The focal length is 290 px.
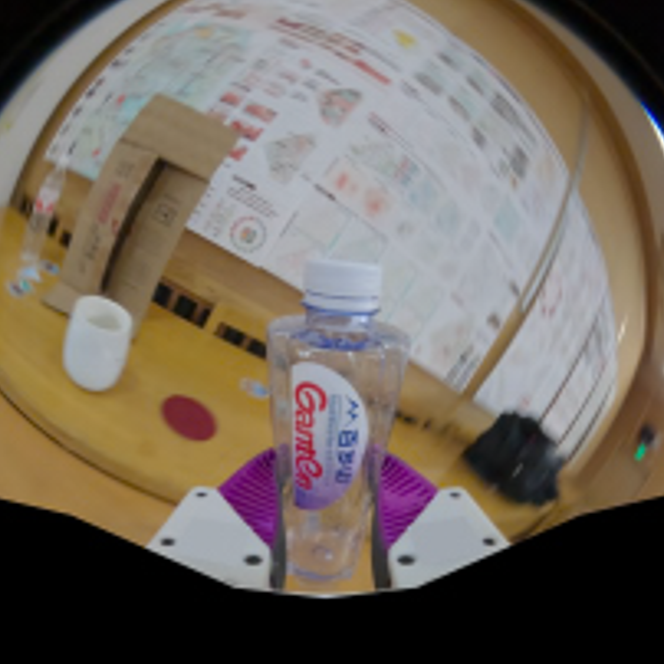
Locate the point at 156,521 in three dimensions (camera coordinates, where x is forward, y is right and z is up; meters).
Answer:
(0.224, -0.200, -0.215)

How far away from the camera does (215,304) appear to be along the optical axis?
2.225 feet

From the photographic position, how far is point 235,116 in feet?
1.686

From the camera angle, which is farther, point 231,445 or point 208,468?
point 231,445

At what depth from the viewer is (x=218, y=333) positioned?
0.681m

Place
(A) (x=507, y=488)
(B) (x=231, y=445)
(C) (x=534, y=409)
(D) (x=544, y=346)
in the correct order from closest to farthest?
(B) (x=231, y=445), (A) (x=507, y=488), (D) (x=544, y=346), (C) (x=534, y=409)

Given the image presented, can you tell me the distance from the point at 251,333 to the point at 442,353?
60.6 centimetres

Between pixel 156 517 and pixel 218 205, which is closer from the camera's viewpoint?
pixel 156 517

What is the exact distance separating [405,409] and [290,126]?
0.935 meters

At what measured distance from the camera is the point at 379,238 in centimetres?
71.6

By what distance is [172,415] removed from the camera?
0.343 m

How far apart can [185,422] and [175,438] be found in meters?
0.039

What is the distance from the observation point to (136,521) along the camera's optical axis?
20.4 centimetres

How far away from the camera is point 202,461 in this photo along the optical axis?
31.1 centimetres

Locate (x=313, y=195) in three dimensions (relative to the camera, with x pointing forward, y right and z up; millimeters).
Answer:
(636, -42, 328)

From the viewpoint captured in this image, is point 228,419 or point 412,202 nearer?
point 228,419

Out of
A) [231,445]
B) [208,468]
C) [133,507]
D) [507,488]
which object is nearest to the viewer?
[133,507]

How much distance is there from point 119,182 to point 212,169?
176 mm

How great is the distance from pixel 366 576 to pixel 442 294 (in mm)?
761

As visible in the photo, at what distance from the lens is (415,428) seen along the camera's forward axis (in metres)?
0.954

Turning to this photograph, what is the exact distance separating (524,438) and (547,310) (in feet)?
1.975

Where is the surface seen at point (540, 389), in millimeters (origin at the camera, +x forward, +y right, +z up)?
(1243, 1149, -308)

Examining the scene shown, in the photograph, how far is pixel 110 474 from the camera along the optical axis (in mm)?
218
